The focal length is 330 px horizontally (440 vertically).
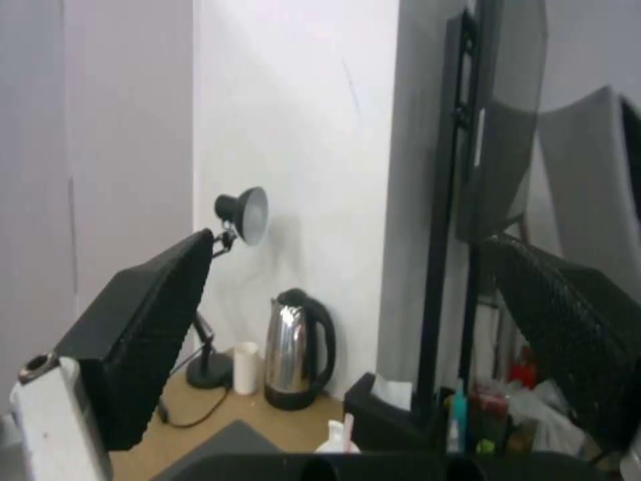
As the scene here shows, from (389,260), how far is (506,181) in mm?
379

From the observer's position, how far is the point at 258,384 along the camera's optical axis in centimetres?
95.2

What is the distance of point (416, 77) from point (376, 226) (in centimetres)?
31.4

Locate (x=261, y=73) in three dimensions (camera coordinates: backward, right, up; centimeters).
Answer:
(-102.8, -19.5, 39.6)

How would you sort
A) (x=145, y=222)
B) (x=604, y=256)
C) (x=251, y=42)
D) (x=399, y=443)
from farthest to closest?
(x=604, y=256), (x=145, y=222), (x=251, y=42), (x=399, y=443)

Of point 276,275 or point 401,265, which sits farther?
point 276,275

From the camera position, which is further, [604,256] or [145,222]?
[604,256]

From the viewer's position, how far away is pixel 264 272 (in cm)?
109.8

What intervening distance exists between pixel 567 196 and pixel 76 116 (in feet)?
6.677

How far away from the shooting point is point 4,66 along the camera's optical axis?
0.954m

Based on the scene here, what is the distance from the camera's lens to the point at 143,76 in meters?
1.162

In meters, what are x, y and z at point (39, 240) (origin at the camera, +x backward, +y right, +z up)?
(-1.057, -0.934, -0.002)

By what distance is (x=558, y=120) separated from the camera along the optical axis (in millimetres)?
1425

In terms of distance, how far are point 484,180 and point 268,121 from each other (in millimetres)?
645

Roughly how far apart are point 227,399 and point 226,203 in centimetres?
41.1

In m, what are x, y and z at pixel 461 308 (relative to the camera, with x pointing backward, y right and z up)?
(-1.354, 0.583, -0.218)

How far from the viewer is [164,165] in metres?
1.238

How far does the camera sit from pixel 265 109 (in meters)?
1.032

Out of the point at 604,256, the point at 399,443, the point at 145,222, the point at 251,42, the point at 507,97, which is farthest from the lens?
the point at 604,256

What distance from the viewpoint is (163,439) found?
2.465 feet

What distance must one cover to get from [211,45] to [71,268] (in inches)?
30.29

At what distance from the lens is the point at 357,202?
0.858 m

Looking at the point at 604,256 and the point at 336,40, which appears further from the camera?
the point at 604,256
